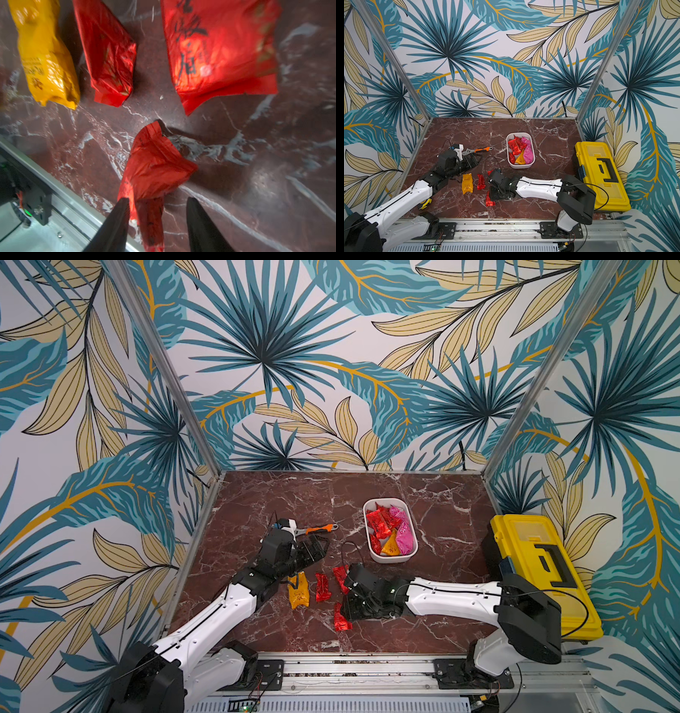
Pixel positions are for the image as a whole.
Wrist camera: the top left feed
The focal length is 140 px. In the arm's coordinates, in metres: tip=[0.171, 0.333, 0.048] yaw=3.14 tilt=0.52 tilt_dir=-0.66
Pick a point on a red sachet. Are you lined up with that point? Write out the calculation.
Red sachet: pixel (155, 165)
Where the gripper would land: (175, 177)
Offset right in the image ≈ -0.002 m
Offset up in the image ≈ 0.025 m
Image right, in the arm's axes = (cos(yaw), sin(yaw)) = (cos(3.14), sin(3.14)) = (-1.000, 0.002)
Image up, in the arm's axes = (-sin(yaw), cos(yaw)) = (-0.002, -1.000)
Move = offset right · image right + offset up · image up = -0.002 · (-1.000, 0.002) + 0.025 · (-0.002, -1.000) = (0.002, -0.025) m
Target = tip + move = (0.171, 0.333) + (0.002, -0.025) = (0.173, 0.308) m
Length of the move = √(0.002² + (-0.025)²) = 0.025 m
Lined up (within 0.02 m)? 0.025 ≥ 0.02, so no
